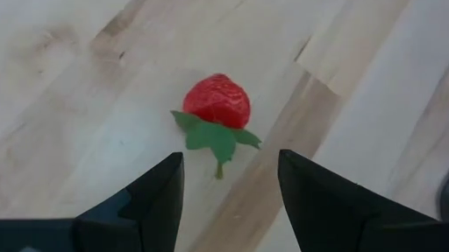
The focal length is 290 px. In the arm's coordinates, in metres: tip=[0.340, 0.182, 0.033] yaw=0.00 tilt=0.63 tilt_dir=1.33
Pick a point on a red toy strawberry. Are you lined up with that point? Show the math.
Red toy strawberry: at (218, 101)
Going straight down, the gripper lands at: (210, 170)
Offset right in the picture ≈ -0.001 m
Offset up in the picture ≈ 0.028 m
Picture right, in the arm's axes = (cos(yaw), sin(yaw)) = (cos(0.00), sin(0.00)) = (1.000, 0.000)
Picture up, in the arm's axes = (-sin(yaw), cos(yaw)) = (0.000, 1.000)
Move = offset right × picture right + offset up × picture up = -0.001 × (1.000, 0.000) + 0.028 × (0.000, 1.000) = (-0.001, 0.028) m
Goal = tip + move = (0.340, 0.182) + (-0.001, 0.028) = (0.339, 0.210) m
Distance to move = √((-0.001)² + 0.028²) = 0.028 m
Lined up (within 0.02 m)? 0.028 ≥ 0.02, so no
